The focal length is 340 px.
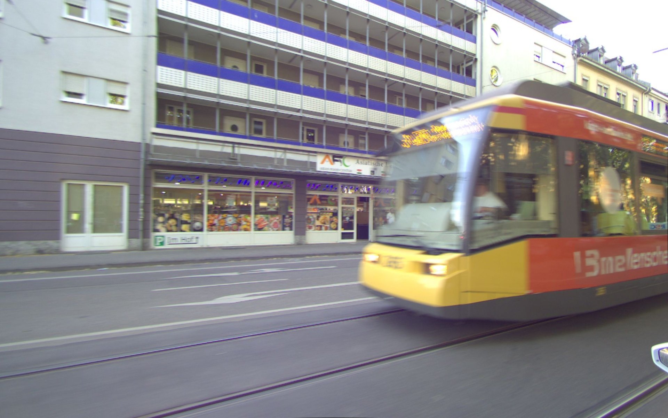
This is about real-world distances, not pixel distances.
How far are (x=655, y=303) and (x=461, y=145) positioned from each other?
16.4 feet

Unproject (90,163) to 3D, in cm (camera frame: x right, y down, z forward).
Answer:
(-867, -161, 1207)

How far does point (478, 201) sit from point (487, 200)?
0.96 m

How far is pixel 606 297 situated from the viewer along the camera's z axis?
4.87 m

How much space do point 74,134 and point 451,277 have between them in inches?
528

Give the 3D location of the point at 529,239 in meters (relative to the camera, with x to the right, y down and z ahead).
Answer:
(2.37, 0.33, 4.21)

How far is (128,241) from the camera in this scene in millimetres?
12661

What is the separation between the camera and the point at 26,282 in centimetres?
846

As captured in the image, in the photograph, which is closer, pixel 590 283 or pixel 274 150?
pixel 590 283

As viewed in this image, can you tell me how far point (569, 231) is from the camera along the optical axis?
4.52m

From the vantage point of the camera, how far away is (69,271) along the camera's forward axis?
9.94 metres

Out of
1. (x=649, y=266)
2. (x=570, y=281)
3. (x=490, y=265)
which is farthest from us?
(x=649, y=266)

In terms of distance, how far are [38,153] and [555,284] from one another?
579 inches

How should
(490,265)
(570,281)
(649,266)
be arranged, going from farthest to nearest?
1. (649,266)
2. (570,281)
3. (490,265)

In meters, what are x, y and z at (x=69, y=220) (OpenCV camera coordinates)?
(-9.25, 0.31, 11.87)

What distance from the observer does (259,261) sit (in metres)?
12.8

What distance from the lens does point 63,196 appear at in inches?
464

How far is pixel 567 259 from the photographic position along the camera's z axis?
4509mm

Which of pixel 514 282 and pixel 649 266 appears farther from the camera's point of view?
pixel 649 266

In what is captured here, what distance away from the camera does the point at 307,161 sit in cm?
1621

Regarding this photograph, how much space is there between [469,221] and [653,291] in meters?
3.87

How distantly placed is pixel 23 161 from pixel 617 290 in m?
15.8

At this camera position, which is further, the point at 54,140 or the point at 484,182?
the point at 54,140
